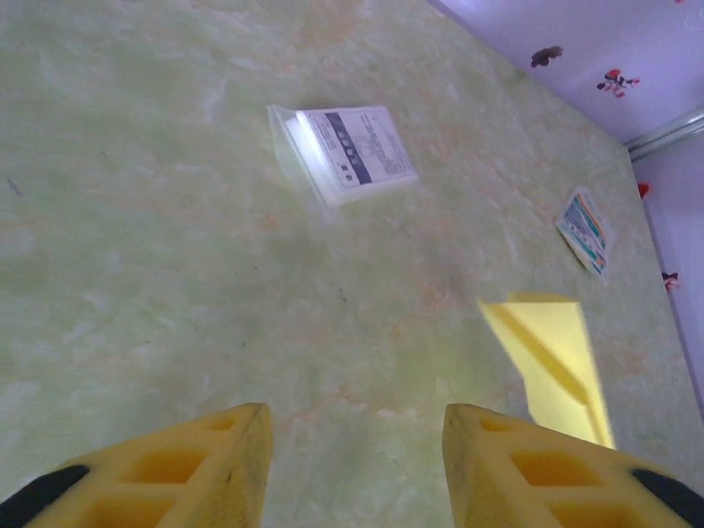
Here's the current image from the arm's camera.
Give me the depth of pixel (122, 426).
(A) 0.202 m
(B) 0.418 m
A

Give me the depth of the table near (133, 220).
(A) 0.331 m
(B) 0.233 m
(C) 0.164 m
B

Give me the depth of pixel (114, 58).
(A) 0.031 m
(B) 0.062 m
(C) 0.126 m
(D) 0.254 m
D

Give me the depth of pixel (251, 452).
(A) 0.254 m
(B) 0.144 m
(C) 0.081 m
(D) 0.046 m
C

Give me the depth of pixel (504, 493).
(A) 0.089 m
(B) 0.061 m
B

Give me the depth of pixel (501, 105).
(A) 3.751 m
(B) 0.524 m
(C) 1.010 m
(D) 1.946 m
B

